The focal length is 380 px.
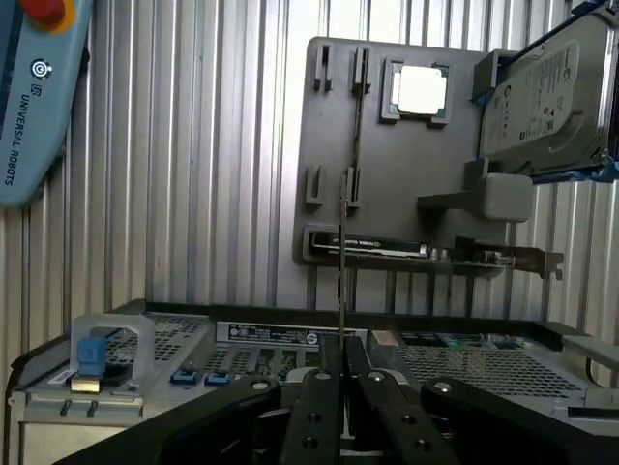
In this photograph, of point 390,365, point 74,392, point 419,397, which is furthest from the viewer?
point 390,365

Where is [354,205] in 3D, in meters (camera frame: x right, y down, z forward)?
(0.041, -0.028, 0.344)

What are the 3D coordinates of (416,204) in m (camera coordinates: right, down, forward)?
(0.104, -0.031, 0.367)

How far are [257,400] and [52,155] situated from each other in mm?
338

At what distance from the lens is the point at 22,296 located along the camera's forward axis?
0.36m

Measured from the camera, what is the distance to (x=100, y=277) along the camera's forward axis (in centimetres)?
36.4

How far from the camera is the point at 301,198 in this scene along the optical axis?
1.196 feet

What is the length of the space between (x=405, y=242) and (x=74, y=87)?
312 mm

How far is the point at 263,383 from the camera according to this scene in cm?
10.4

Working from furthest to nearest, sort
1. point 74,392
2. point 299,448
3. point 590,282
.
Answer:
point 590,282
point 74,392
point 299,448

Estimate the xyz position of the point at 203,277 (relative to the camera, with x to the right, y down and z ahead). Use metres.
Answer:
(-0.102, 0.039, 0.368)

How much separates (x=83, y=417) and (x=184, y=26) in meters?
0.34

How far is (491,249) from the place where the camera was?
1.004 feet

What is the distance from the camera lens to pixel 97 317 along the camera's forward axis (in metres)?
0.23

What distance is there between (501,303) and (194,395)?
31.0 cm

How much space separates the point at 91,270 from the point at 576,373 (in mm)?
422

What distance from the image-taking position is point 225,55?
0.36m

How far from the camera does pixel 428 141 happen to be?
364 millimetres

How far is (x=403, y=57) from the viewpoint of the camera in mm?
360

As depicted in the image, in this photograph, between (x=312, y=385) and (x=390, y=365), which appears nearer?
(x=312, y=385)

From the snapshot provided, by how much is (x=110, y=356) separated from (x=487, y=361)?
0.903ft

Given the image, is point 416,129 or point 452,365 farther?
point 416,129
